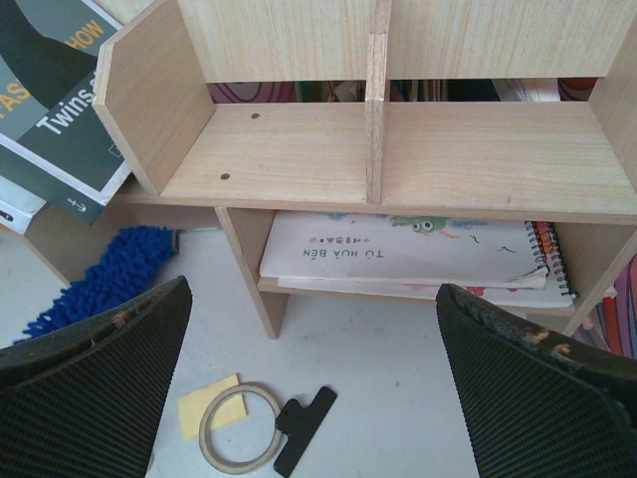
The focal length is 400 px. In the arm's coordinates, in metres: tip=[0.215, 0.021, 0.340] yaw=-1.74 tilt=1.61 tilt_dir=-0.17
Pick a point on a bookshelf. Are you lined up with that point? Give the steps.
Bookshelf: pixel (555, 163)
Going straight down, the gripper lands at: (331, 383)
Gap right in the image: about 0.180 m
Gap up in the image: about 0.169 m
Image right, in the arm's axes = (cos(yaw), sin(yaw)) = (cos(-1.74), sin(-1.74)) = (-0.168, -0.986)
Image up, in the arm's axes = (-sin(yaw), cos(yaw)) = (0.986, -0.168)
Move = gap right * image right + gap up * image up = 0.180 * (-0.168, -0.986) + 0.169 * (0.986, -0.168) = (0.136, -0.206) m
Target = tip + move = (0.215, 0.021) + (0.136, -0.206) = (0.351, -0.185) m
Distance to move = sqrt(0.136^2 + (-0.206)^2) = 0.247 m
Lined up (within 0.02 m)? 0.247 >= 0.02, so no
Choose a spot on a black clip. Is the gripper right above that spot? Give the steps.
Black clip: pixel (300, 422)
Going straight down, the gripper lands at: (331, 383)
Gap right in the image: about -0.052 m
Gap up in the image: about 0.055 m (as if seen from straight overhead; perspective puts the point's pixel below the landing spot)
Image right, in the arm's axes = (cos(yaw), sin(yaw)) = (cos(-1.74), sin(-1.74)) = (-0.168, -0.986)
Image up, in the arm's axes = (-sin(yaw), cos(yaw)) = (0.986, -0.168)
Move = gap right * image right + gap up * image up = -0.052 * (-0.168, -0.986) + 0.055 * (0.986, -0.168) = (0.063, 0.042) m
Target = tip + move = (0.215, 0.021) + (0.063, 0.042) = (0.278, 0.063) m
Distance to move = sqrt(0.063^2 + 0.042^2) = 0.076 m
Lined up (within 0.02 m)? 0.076 >= 0.02, so no
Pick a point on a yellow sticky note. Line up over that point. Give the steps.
Yellow sticky note: pixel (193, 403)
Going straight down, the gripper lands at: (331, 383)
Gap right in the image: about -0.181 m
Gap up in the image: about 0.081 m (as if seen from straight overhead; perspective puts the point's pixel below the landing spot)
Image right, in the arm's axes = (cos(yaw), sin(yaw)) = (cos(-1.74), sin(-1.74)) = (-0.168, -0.986)
Image up, in the arm's axes = (-sin(yaw), cos(yaw)) = (0.986, -0.168)
Move = gap right * image right + gap up * image up = -0.181 * (-0.168, -0.986) + 0.081 * (0.986, -0.168) = (0.110, 0.165) m
Target = tip + move = (0.215, 0.021) + (0.110, 0.165) = (0.325, 0.186) m
Distance to move = sqrt(0.110^2 + 0.165^2) = 0.198 m
Lined up before the move (within 0.02 m)? 0.198 >= 0.02, so no
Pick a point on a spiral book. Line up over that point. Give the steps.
Spiral book: pixel (352, 248)
Going straight down, the gripper lands at: (331, 383)
Gap right in the image: about 0.016 m
Gap up in the image: about 0.189 m
Image right, in the arm's axes = (cos(yaw), sin(yaw)) = (cos(-1.74), sin(-1.74)) = (-0.168, -0.986)
Image up, in the arm's axes = (-sin(yaw), cos(yaw)) = (0.986, -0.168)
Move = gap right * image right + gap up * image up = 0.016 * (-0.168, -0.986) + 0.189 * (0.986, -0.168) = (0.184, -0.048) m
Target = tip + move = (0.215, 0.021) + (0.184, -0.048) = (0.399, -0.027) m
Distance to move = sqrt(0.184^2 + (-0.048)^2) = 0.190 m
Lined up before the move (within 0.02 m)? 0.190 >= 0.02, so no
